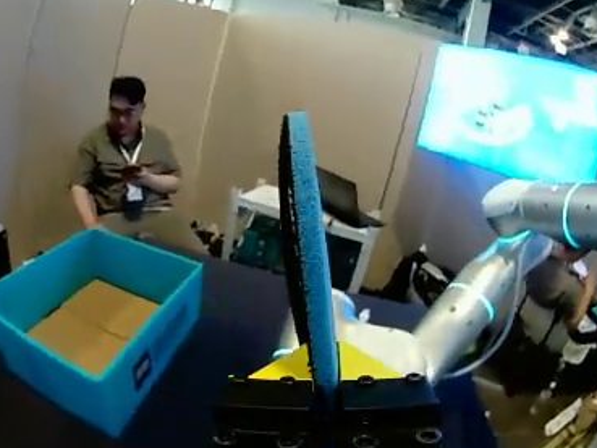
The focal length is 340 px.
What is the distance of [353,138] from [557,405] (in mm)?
2246

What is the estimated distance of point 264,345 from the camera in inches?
27.40

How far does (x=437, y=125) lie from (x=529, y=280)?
1.013 meters

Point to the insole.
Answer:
(308,235)

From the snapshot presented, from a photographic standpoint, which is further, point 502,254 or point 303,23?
point 303,23

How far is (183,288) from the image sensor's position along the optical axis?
1.939ft

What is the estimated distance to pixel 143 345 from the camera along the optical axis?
1.486 feet

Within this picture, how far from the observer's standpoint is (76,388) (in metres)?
0.355

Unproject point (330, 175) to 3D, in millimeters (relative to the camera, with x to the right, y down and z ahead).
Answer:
(161, -244, 1706)

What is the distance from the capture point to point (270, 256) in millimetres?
1930

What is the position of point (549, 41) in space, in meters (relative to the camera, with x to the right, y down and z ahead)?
(5.196, -3.851, 4.983)

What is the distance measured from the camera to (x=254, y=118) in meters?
2.410

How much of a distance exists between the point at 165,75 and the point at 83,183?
114.5cm

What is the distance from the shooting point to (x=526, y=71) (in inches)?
49.09

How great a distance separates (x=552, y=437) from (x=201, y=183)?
9.954 ft

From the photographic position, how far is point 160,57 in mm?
2076

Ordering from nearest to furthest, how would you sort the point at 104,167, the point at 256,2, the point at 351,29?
1. the point at 104,167
2. the point at 351,29
3. the point at 256,2

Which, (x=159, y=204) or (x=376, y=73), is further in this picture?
(x=376, y=73)
